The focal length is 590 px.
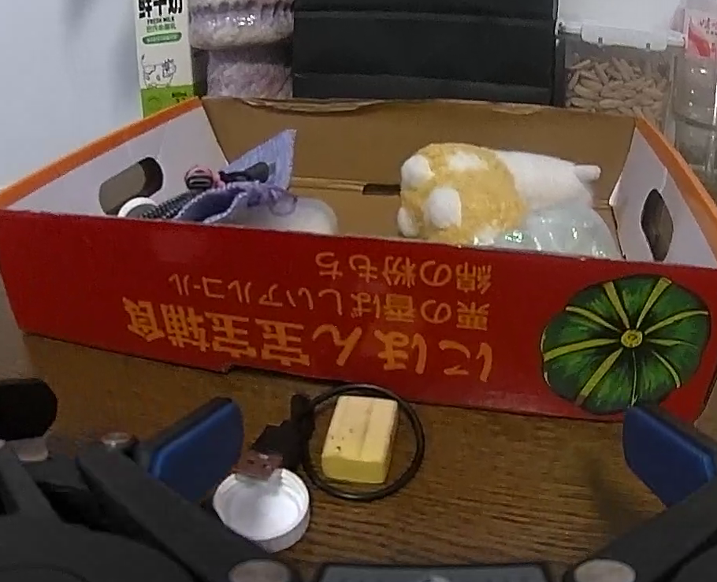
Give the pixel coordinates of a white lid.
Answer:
(263, 509)

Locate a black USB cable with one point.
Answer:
[277,450]

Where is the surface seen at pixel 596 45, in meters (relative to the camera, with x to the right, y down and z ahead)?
(0.207, -0.219, 0.456)

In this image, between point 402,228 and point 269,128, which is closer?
point 402,228

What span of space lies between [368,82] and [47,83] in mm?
642

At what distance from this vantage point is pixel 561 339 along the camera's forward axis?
0.631 ft

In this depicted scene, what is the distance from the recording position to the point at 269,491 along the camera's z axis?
176mm

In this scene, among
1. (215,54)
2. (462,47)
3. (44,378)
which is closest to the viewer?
(44,378)

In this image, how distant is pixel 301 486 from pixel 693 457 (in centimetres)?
12.1

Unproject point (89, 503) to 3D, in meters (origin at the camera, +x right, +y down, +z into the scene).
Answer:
(-0.043, 0.033, 0.081)

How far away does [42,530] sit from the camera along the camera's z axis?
61mm

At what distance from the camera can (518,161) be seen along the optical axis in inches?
12.82

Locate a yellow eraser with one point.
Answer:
(360, 439)

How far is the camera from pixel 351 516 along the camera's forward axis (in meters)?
0.180

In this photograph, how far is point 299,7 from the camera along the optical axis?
53.8 cm

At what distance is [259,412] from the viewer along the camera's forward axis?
226 mm

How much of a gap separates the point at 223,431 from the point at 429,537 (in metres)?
0.085

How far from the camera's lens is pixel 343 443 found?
0.193 metres

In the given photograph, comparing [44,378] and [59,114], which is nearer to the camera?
[44,378]

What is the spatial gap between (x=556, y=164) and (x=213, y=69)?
43.3 centimetres
